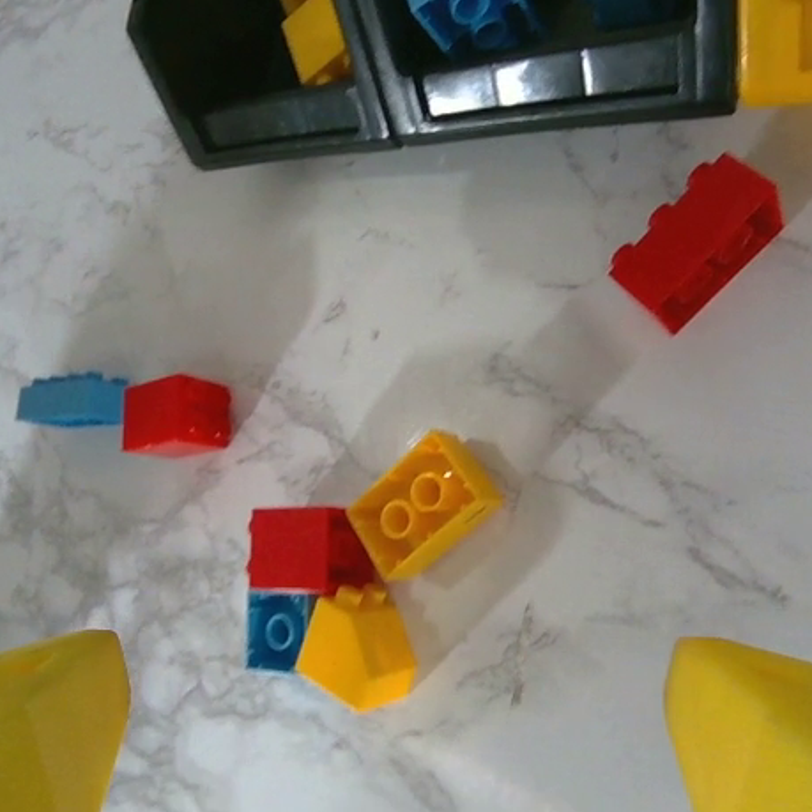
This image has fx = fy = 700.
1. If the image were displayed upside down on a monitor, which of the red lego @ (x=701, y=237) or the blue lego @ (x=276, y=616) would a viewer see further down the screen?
The red lego.
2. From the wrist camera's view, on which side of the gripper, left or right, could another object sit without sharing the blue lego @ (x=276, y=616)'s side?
Right.
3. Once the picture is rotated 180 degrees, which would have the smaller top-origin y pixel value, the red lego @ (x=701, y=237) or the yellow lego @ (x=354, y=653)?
The yellow lego.
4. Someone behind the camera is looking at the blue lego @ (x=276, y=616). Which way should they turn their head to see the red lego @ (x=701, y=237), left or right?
Right.
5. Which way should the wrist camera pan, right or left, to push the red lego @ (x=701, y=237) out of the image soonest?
Left.
